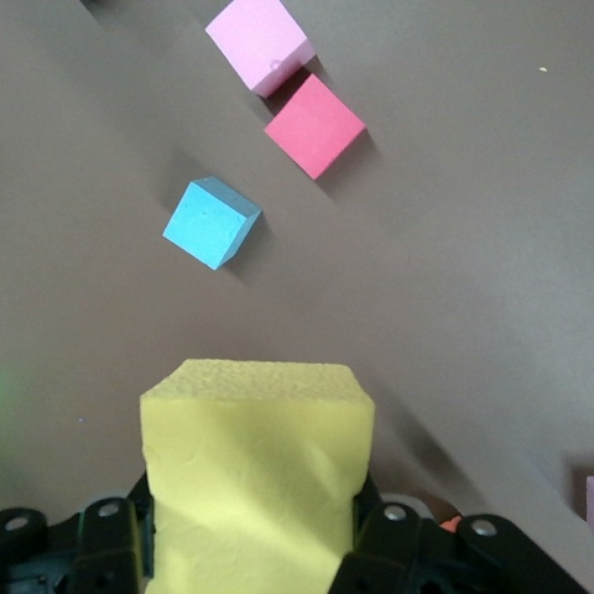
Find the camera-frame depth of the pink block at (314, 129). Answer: roughly 39.6 cm
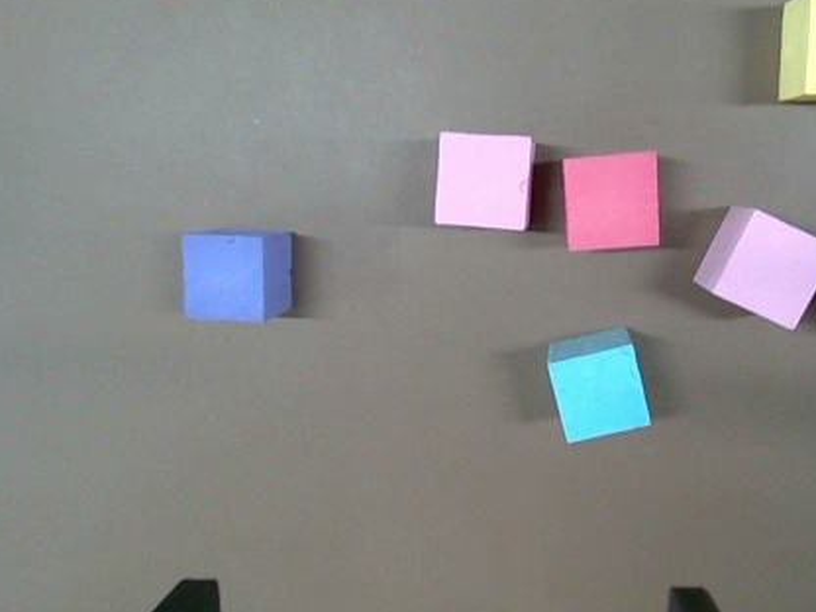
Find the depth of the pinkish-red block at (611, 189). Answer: roughly 49.4 cm
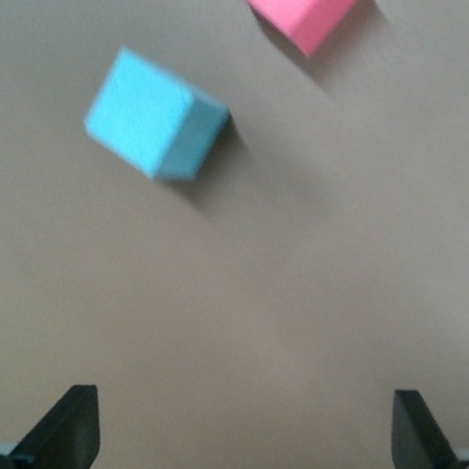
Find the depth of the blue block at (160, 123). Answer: roughly 31.9 cm
